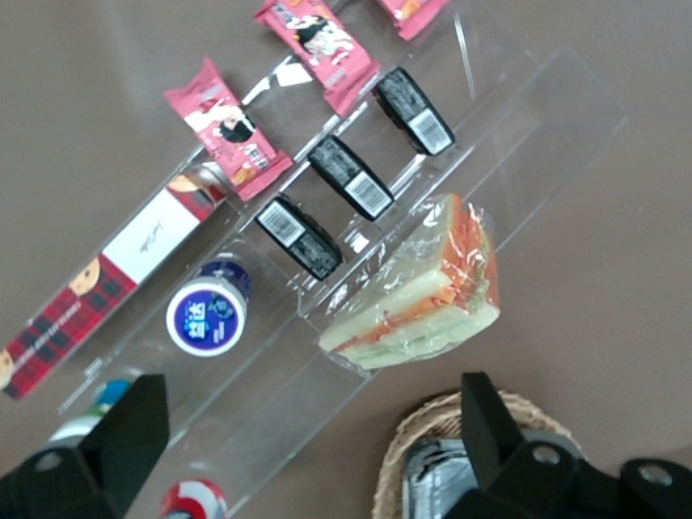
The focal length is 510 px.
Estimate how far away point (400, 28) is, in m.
0.462
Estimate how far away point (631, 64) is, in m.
0.537
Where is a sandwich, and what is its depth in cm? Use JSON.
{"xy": [423, 295], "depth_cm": 29.4}
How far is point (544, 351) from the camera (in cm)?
56.4
